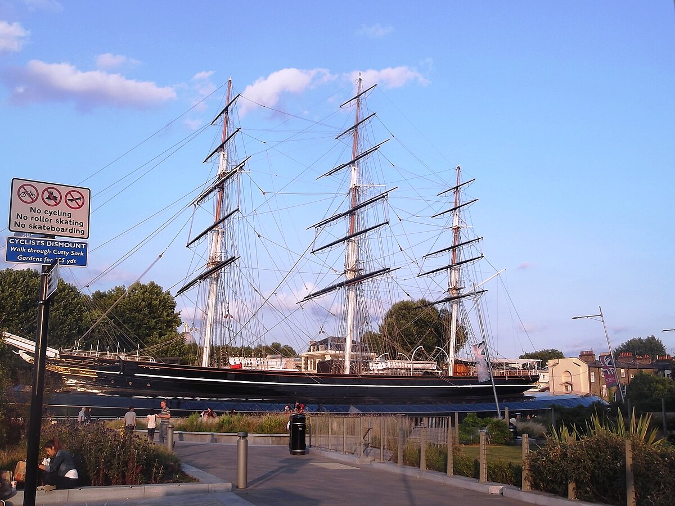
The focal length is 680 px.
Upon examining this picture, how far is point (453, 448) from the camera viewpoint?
15.4 metres

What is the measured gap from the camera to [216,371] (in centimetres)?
4528

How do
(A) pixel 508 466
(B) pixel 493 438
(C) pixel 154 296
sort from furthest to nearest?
1. (C) pixel 154 296
2. (B) pixel 493 438
3. (A) pixel 508 466

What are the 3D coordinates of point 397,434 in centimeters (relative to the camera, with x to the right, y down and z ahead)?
(151, 460, 1708)

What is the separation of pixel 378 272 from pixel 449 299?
619 inches

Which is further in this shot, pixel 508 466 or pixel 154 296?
pixel 154 296

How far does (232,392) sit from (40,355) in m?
40.2

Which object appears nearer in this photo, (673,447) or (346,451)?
(673,447)

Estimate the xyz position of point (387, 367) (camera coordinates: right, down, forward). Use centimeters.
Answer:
(449, 1038, 6100)

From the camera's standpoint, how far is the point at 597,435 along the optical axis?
1120cm

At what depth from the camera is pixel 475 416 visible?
93.7 feet

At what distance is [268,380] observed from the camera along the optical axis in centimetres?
4809

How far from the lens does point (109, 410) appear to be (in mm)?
40375

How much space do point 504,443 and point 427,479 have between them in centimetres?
1078

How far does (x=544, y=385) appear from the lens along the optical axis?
79.7m

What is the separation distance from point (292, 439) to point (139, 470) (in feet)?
25.1

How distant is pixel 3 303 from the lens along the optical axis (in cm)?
5600

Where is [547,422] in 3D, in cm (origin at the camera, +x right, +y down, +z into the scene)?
(825, 666, 2653)

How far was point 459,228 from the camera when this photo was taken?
73.3 metres

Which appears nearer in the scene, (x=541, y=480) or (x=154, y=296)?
(x=541, y=480)

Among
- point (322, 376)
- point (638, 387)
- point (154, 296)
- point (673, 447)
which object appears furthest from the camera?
point (154, 296)

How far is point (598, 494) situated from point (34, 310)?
2181 inches

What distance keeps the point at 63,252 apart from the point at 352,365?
51.1 m
